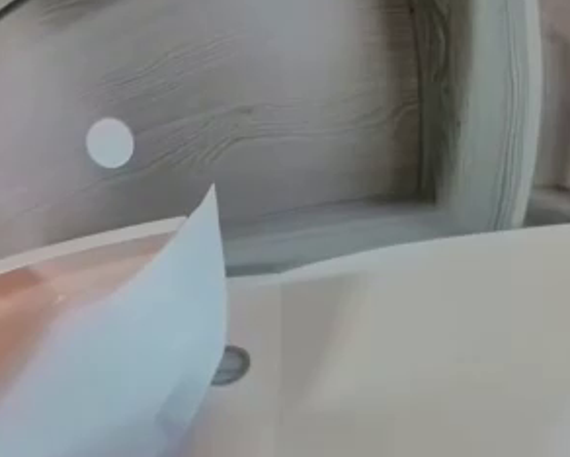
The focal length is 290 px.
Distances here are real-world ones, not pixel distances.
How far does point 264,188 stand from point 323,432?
24.3cm

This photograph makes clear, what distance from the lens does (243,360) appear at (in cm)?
14.5

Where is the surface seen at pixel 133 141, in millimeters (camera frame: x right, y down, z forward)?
(-138, -92, 270)

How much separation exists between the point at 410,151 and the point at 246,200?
0.562ft

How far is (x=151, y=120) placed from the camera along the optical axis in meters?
0.267

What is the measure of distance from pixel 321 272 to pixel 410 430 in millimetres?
115

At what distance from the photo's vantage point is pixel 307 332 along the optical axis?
0.517ft

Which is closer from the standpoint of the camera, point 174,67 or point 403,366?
point 403,366

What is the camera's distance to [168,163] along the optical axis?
0.936ft

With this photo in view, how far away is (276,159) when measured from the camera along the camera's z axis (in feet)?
1.000

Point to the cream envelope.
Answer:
(481, 399)

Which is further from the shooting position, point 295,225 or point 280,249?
point 295,225

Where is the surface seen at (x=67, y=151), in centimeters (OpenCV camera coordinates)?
(-20.9, -9.5, 25.6)

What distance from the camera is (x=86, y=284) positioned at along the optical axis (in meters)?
0.188

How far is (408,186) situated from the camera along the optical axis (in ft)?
1.097

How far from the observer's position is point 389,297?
171 millimetres

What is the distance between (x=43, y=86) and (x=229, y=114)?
181 mm

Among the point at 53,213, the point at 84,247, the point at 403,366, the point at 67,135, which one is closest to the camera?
the point at 403,366
